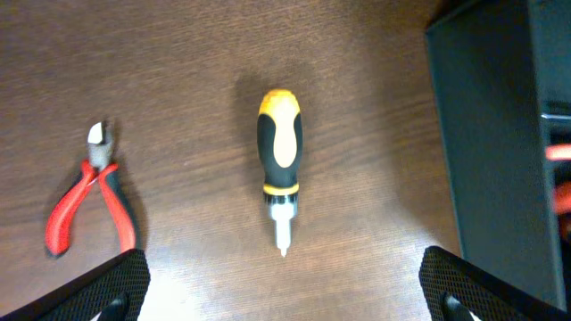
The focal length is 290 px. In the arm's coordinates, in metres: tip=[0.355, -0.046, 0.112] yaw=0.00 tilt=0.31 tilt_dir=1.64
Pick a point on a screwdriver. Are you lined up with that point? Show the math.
Screwdriver: at (280, 136)
Going straight down, the gripper lands at: (287, 190)
Error right in the image ≈ -0.005 m
Error up in the image ≈ 0.036 m
Image right, in the arm's axes = (cos(yaw), sin(yaw)) = (cos(0.00), sin(0.00)) = (1.000, 0.000)
Image up, in the arm's axes = (-sin(yaw), cos(yaw)) = (0.000, 1.000)
Move = error right × image right + error up × image up = -0.005 × (1.000, 0.000) + 0.036 × (0.000, 1.000) = (-0.005, 0.036) m
New position = tip + move = (0.355, -0.046) + (-0.005, 0.036) = (0.350, -0.010) m
Length of the move = √((-0.005)² + 0.036²) = 0.036 m
Lined up (within 0.02 m)? 0.036 ≥ 0.02, so no
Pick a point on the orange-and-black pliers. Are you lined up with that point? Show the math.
Orange-and-black pliers: at (98, 168)
Going straight down, the gripper lands at: (287, 190)
Error right in the image ≈ -0.135 m
Error up in the image ≈ 0.011 m
Image right, in the arm's axes = (cos(yaw), sin(yaw)) = (cos(0.00), sin(0.00)) = (1.000, 0.000)
Image up, in the arm's axes = (-sin(yaw), cos(yaw)) = (0.000, 1.000)
Move = error right × image right + error up × image up = -0.135 × (1.000, 0.000) + 0.011 × (0.000, 1.000) = (-0.135, 0.011) m
New position = tip + move = (0.355, -0.046) + (-0.135, 0.011) = (0.220, -0.035) m
Length of the move = √((-0.135)² + 0.011²) = 0.135 m
Lined up (within 0.02 m)? 0.135 ≥ 0.02, so no
